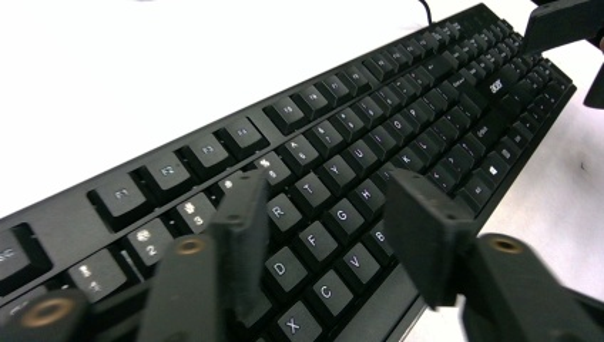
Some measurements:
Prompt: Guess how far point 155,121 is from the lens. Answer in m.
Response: 0.159 m

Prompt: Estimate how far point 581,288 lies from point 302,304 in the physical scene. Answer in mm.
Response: 193 mm

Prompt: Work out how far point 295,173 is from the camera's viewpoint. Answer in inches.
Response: 5.8 in

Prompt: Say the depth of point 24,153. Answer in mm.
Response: 132 mm

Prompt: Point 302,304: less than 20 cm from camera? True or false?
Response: True

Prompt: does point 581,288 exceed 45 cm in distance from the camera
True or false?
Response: False

